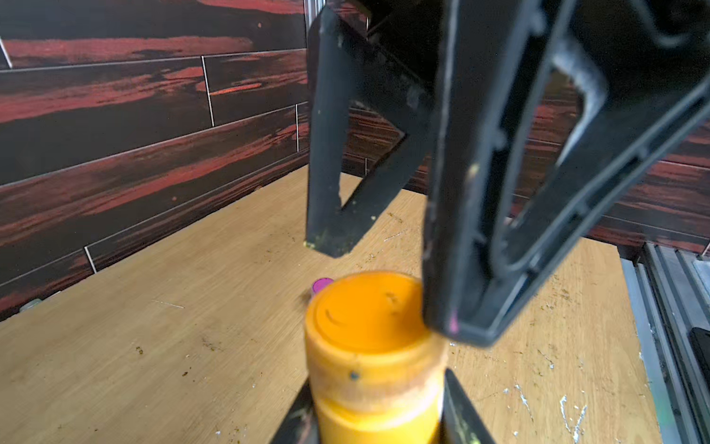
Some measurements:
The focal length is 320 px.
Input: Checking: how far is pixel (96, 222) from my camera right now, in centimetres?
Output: 47.0
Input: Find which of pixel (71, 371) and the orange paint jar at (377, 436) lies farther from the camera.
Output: pixel (71, 371)
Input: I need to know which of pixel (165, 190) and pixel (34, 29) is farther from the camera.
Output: pixel (165, 190)
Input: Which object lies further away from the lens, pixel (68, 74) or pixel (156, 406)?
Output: pixel (68, 74)
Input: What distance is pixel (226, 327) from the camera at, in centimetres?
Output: 40.2
